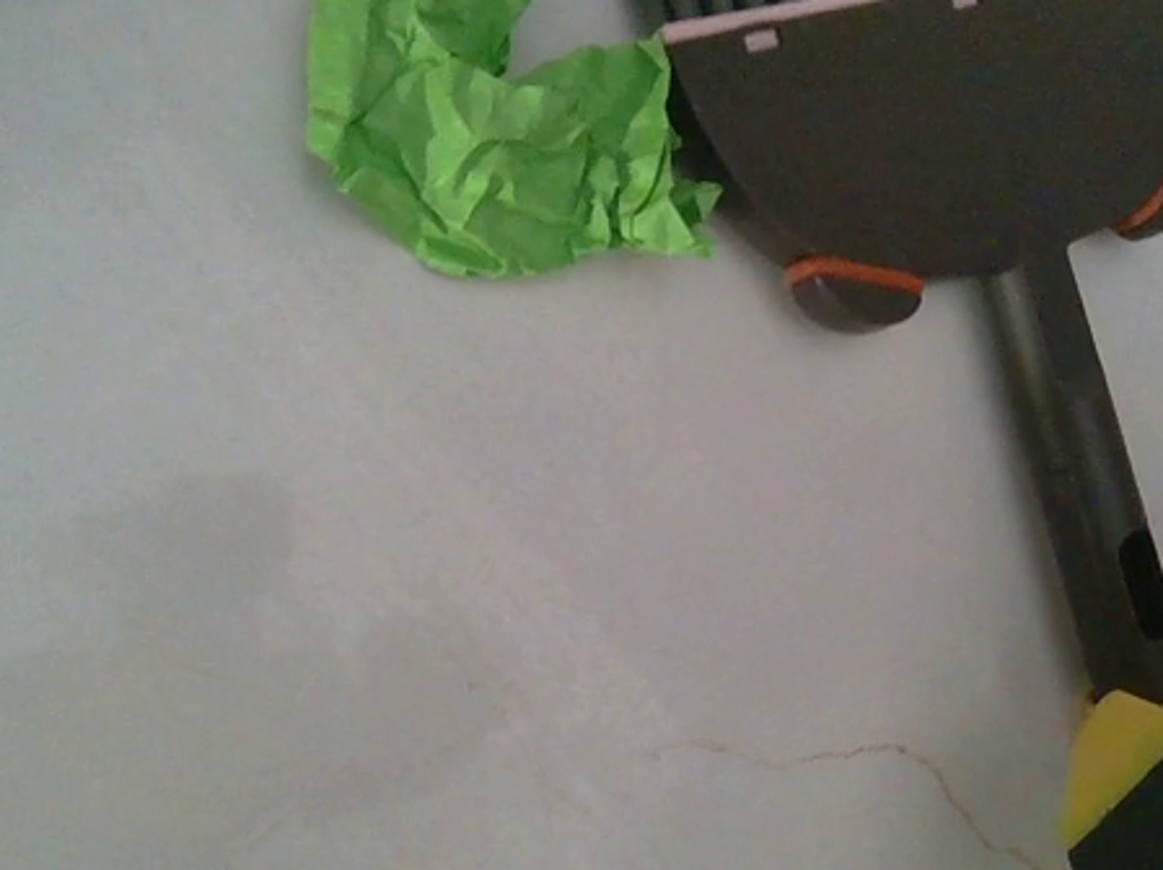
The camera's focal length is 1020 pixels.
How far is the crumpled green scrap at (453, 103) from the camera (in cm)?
18.7
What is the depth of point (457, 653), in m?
0.199
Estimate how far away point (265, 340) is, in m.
0.185
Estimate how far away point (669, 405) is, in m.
0.215
